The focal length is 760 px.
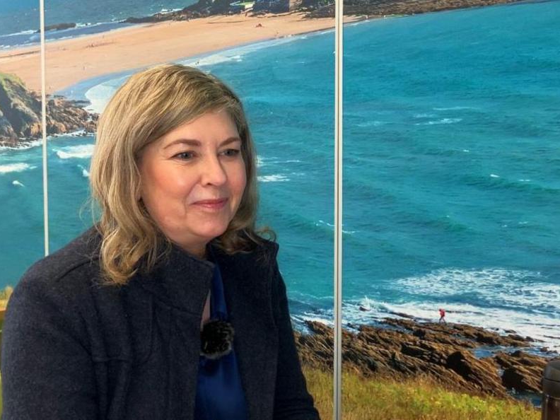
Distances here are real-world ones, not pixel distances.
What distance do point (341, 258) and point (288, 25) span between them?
76cm

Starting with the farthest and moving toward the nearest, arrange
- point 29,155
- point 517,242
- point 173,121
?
1. point 29,155
2. point 517,242
3. point 173,121

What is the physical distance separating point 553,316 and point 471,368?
27 centimetres

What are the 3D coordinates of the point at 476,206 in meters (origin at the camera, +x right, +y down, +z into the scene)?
(0.52, -0.01, 2.04)

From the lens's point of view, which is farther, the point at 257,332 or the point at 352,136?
the point at 352,136

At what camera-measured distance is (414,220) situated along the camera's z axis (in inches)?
84.0

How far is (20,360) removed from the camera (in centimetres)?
110

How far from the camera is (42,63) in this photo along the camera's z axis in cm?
318

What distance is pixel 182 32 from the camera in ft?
8.91

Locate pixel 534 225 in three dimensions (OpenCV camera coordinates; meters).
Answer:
(0.65, 0.04, 1.96)

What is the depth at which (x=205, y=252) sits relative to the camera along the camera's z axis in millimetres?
1460

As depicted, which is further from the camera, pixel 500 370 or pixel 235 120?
pixel 500 370

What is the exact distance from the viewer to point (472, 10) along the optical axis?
2081 millimetres

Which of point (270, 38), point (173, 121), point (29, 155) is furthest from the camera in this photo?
point (29, 155)

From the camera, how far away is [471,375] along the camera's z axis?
2055 mm

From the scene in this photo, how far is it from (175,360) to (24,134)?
231 centimetres

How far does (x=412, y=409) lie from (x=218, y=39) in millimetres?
1366

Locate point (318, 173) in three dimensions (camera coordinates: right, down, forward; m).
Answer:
(0.12, -0.11, 2.33)

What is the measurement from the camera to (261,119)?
2435 mm

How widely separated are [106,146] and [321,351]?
128 cm

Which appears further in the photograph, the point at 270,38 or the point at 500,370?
the point at 270,38

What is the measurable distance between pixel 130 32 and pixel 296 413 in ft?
6.05

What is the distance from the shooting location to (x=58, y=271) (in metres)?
1.19
